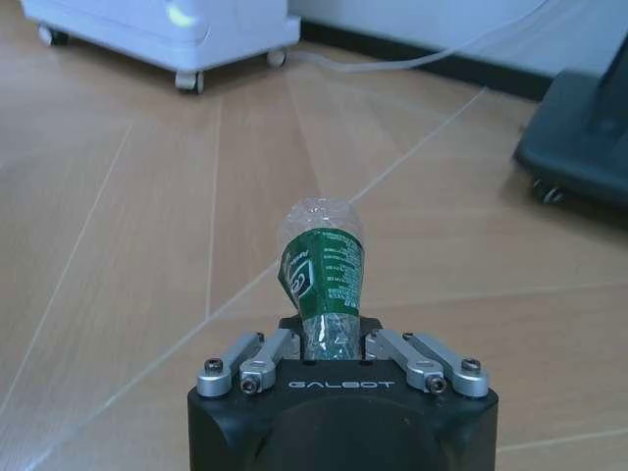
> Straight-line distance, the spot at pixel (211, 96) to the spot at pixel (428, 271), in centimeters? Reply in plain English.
Taking depth into account, the spot at pixel (211, 96) and the spot at pixel (428, 271) are 53.2 cm apart.
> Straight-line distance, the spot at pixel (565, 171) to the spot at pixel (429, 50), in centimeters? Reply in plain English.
Taking depth into account, the spot at pixel (565, 171) and the spot at pixel (429, 50) are 57.1 cm apart.
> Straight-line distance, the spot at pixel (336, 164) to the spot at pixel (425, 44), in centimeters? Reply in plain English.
Taking depth into account, the spot at pixel (336, 164) and the spot at pixel (425, 44) are 51.8 cm apart.
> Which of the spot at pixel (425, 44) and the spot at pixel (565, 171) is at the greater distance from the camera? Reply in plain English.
Looking at the spot at pixel (425, 44) and the spot at pixel (565, 171), the one further back is the spot at pixel (425, 44).
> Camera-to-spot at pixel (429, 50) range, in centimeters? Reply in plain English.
From the look of it, the spot at pixel (429, 50) is 87.4 cm from the camera.
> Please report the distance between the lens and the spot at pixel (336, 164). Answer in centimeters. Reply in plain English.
The range from the camera to the spot at pixel (336, 164) is 56.1 cm.
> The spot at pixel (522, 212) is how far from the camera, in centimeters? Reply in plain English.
From where the picture was taken, the spot at pixel (522, 212) is about 49.5 cm away.
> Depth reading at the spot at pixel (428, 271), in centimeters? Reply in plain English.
The spot at pixel (428, 271) lies at roughly 40.6 cm from the camera.
